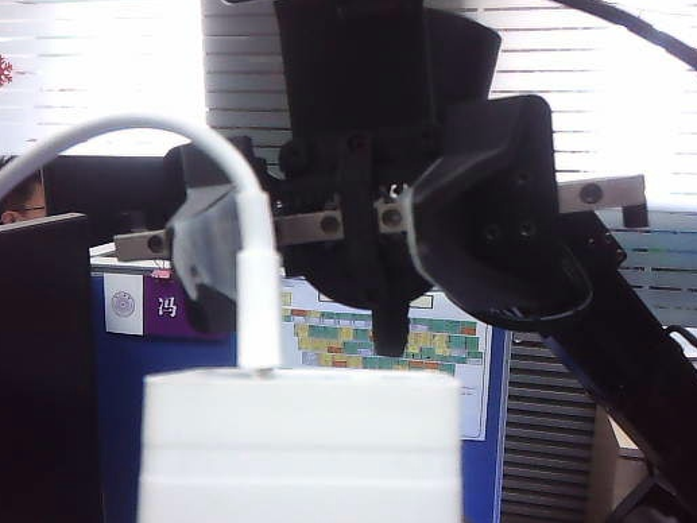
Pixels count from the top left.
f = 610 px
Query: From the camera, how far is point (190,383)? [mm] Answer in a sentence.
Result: Point (190,383) is at a depth of 86 millimeters.
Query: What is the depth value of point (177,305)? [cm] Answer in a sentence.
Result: Point (177,305) appears at a camera distance of 85.0 centimeters.
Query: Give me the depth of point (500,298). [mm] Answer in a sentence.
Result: From the lens, point (500,298) is about 174 millimeters away.
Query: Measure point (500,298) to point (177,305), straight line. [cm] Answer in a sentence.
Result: Measured in 3D, the distance from point (500,298) to point (177,305) is 73.4 centimeters.
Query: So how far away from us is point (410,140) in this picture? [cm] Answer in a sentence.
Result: Measured from the camera, point (410,140) is 21.7 centimeters away.
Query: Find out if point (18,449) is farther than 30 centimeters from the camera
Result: yes
